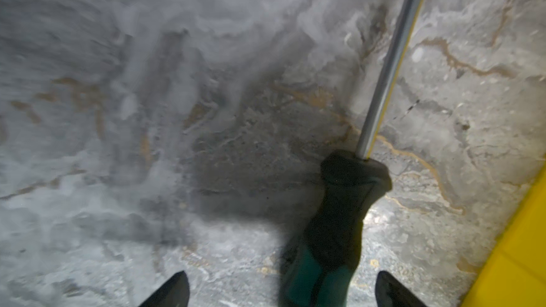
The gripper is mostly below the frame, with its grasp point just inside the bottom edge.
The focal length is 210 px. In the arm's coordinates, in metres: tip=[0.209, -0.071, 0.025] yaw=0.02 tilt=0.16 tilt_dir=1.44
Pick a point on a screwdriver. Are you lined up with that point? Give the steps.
Screwdriver: pixel (316, 280)
Going straight down, the gripper lands at: (283, 290)
Gap right in the picture ≈ 0.013 m
Gap up in the picture ≈ 0.012 m
Picture right, in the arm's axes = (cos(yaw), sin(yaw)) = (cos(0.02), sin(0.02)) = (1.000, 0.020)
Picture up, in the arm's axes = (-sin(yaw), cos(yaw)) = (-0.020, 1.000)
Move = gap right × picture right + gap up × picture up = 0.013 × (1.000, 0.020) + 0.012 × (-0.020, 1.000) = (0.013, 0.012) m
Goal = tip + move = (0.209, -0.071) + (0.013, 0.012) = (0.222, -0.059) m
Distance to move = √(0.013² + 0.012²) = 0.018 m
Lined up (within 0.02 m)? 0.018 < 0.02, so yes
